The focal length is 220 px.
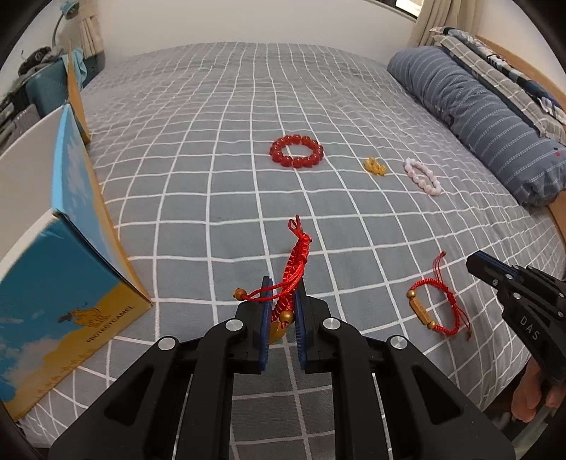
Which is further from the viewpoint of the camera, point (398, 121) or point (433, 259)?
point (398, 121)

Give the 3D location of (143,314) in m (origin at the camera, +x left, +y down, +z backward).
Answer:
(0.109, 0.065, -0.138)

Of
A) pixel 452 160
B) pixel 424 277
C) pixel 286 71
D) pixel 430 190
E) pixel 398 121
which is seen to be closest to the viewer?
pixel 424 277

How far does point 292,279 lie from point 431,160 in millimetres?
401

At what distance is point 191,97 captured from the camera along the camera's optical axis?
39.9 centimetres

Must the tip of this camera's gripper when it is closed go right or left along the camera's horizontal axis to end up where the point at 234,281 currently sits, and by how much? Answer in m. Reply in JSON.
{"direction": "left", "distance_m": 0.037}

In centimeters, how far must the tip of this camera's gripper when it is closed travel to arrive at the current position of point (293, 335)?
4.5

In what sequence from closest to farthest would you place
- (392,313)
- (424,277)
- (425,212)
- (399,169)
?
1. (392,313)
2. (424,277)
3. (425,212)
4. (399,169)

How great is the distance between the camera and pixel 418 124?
47.6 centimetres

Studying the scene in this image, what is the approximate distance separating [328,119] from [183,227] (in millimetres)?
332

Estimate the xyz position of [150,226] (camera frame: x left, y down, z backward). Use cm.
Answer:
(12.3, -0.6, -17.9)

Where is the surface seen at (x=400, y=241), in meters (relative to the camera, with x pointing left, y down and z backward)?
(-0.126, 0.009, -0.204)

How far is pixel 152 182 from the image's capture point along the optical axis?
0.211 meters

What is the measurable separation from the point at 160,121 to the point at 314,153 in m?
0.285

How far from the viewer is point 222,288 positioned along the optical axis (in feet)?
0.528

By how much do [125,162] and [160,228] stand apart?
0.472ft

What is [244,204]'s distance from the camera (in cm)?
20.8

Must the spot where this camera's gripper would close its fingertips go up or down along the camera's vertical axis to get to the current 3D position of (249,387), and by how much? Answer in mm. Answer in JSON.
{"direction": "down", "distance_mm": 72}

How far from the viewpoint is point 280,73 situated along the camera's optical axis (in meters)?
0.565

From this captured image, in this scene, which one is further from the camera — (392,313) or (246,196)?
(246,196)

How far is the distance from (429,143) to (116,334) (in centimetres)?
63.0

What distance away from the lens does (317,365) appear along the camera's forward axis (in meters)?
0.065

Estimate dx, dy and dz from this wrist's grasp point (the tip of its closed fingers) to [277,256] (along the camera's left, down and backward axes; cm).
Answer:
(0.3, -1.5, -5.1)

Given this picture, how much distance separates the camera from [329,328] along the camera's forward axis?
0.242ft

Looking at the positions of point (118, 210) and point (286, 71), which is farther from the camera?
point (286, 71)

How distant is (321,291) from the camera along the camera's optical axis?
0.551ft

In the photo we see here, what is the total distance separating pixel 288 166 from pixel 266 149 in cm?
4.5
